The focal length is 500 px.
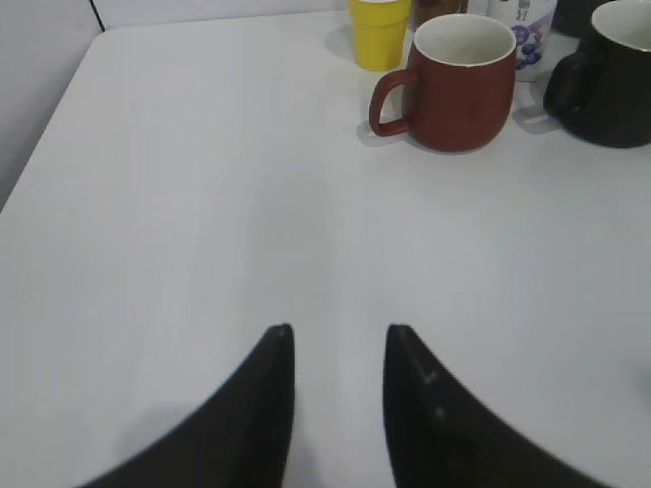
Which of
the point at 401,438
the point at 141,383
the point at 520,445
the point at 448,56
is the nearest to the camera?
the point at 520,445

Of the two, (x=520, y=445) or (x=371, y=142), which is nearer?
(x=520, y=445)

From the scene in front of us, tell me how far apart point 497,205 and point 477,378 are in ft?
0.470

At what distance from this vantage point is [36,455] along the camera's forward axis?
275 millimetres

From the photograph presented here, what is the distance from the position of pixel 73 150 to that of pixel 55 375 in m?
0.226

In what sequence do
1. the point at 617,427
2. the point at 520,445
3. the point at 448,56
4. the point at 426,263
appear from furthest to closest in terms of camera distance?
1. the point at 448,56
2. the point at 426,263
3. the point at 617,427
4. the point at 520,445

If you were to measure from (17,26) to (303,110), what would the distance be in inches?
11.22

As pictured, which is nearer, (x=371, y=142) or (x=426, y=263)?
(x=426, y=263)

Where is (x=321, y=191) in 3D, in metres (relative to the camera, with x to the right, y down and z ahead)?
(-0.003, -0.028, 0.401)

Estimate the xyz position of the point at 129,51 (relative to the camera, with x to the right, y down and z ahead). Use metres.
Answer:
(-0.221, -0.199, 0.570)

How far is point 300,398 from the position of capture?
28.7cm

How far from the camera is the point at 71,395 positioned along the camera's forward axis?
0.297 m

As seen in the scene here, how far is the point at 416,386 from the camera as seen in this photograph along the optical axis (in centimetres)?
8.8

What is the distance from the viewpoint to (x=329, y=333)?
1.029 feet

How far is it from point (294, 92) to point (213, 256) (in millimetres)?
213

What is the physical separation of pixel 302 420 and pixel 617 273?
22.4cm

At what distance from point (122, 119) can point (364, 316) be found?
31.7 centimetres

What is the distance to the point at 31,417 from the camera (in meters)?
0.290

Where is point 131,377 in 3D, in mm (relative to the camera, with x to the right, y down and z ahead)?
(-116, 90, 302)

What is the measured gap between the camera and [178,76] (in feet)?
1.739

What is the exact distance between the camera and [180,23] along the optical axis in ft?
1.994

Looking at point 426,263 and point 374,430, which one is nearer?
point 374,430

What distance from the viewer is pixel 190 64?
1.785 feet
